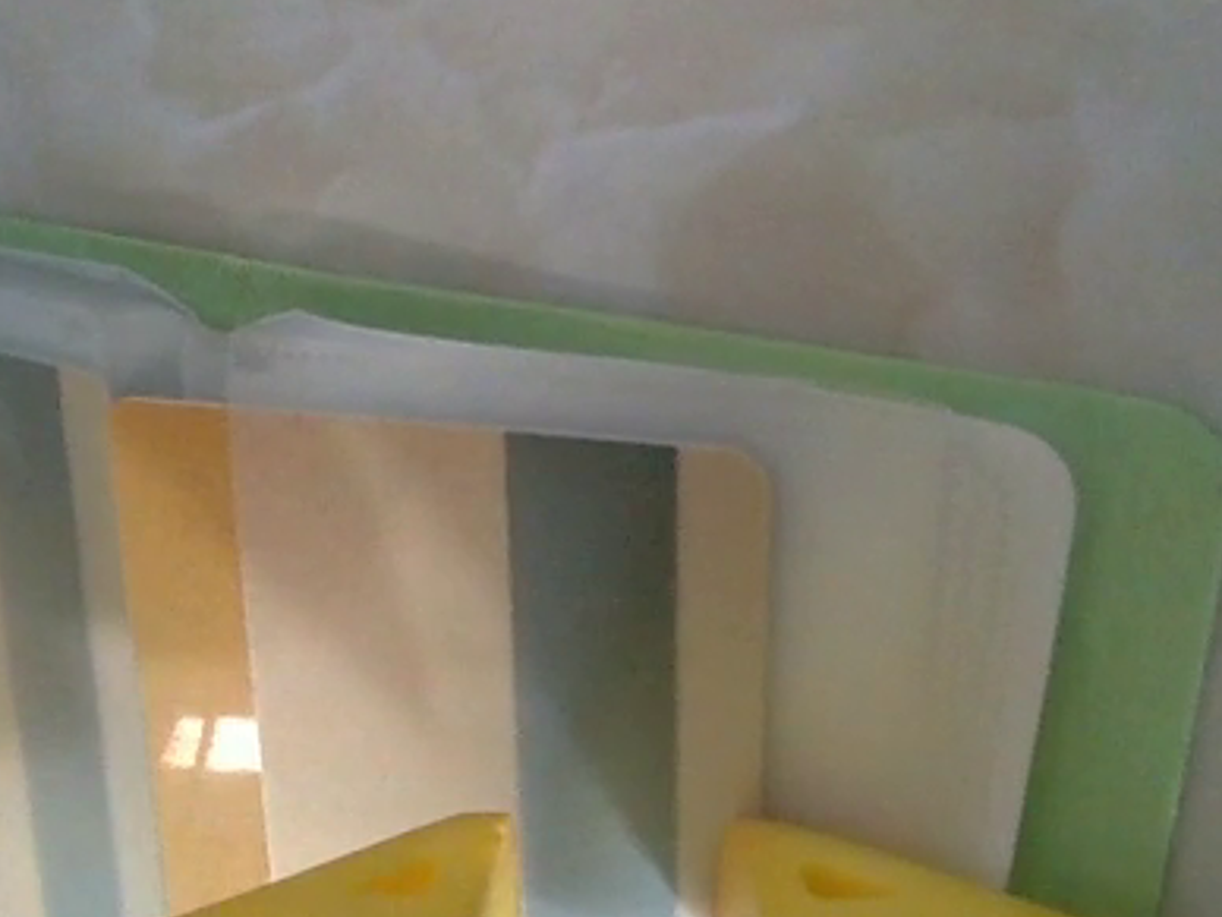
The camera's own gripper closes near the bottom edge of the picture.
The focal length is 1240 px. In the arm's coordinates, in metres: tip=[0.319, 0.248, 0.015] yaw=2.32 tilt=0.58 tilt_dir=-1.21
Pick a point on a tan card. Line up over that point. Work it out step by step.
Tan card: at (404, 619)
Where the gripper would land: (646, 865)
Gap right in the image ≈ -0.020 m
Gap up in the image ≈ 0.018 m
Image right, in the arm's axes = (cos(yaw), sin(yaw)) = (cos(2.32), sin(2.32)) = (-0.681, 0.732)
Image up, in the arm's axes = (-sin(yaw), cos(yaw)) = (-0.732, -0.681)
Move = gap right × image right + gap up × image up = -0.020 × (-0.681, 0.732) + 0.018 × (-0.732, -0.681) = (0.000, -0.027) m
Goal = tip + move = (0.319, 0.248) + (0.000, -0.027) = (0.319, 0.221) m
Length of the move = √(0.000² + (-0.027)²) = 0.027 m
Already lined up (within 0.02 m)? 0.027 ≥ 0.02, so no
